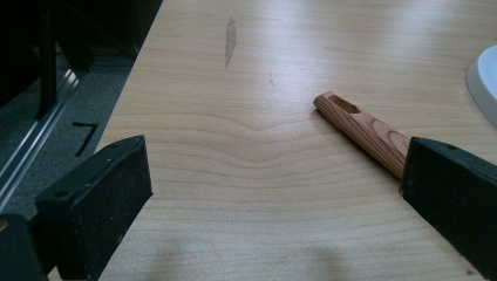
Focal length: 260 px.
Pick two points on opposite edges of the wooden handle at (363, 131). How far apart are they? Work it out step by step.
Physical size ~ 1.9 cm
Edge pixels: (355, 141), (375, 117)
Size in pixels = sqrt((375 - 355)**2 + (141 - 117)**2) = 31 px
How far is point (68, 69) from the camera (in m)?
1.28
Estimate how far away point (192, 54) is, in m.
0.21
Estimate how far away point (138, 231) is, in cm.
11.5
